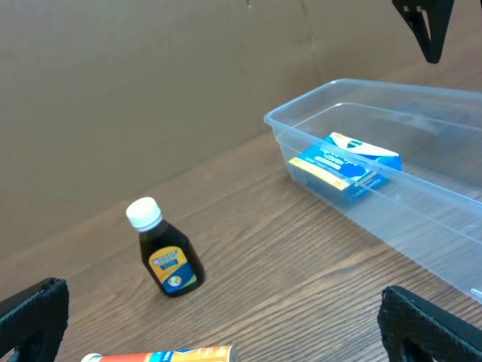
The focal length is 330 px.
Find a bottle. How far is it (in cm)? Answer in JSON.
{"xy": [172, 261], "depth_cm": 32.6}
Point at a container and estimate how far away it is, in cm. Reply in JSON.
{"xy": [455, 210], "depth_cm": 20.6}
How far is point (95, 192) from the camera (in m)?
0.593
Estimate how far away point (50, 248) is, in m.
0.559
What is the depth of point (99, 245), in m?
0.506
